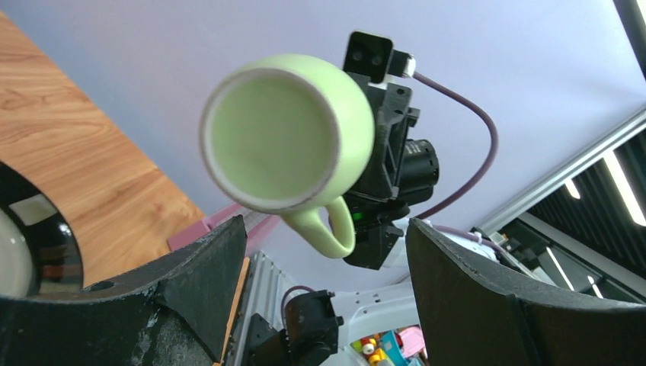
Identify the one closer to the camera: the pale green mug or the black-rimmed cream plate. -> The pale green mug is closest.
Measured side to side, is the pale green mug larger than 3 cm? Yes or no? -> Yes
